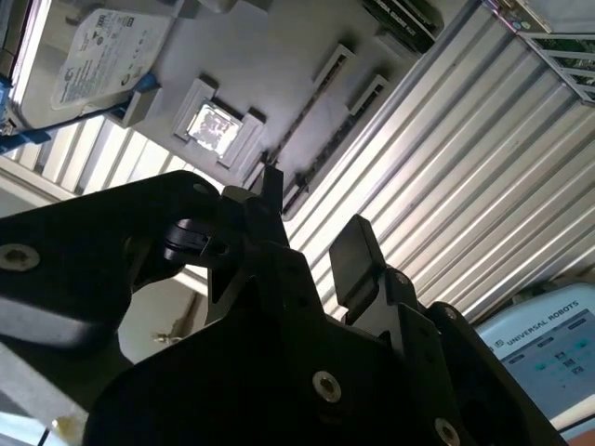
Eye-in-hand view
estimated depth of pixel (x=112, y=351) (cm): 6.8
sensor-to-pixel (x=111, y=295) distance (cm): 6.8
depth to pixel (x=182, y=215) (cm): 9.5
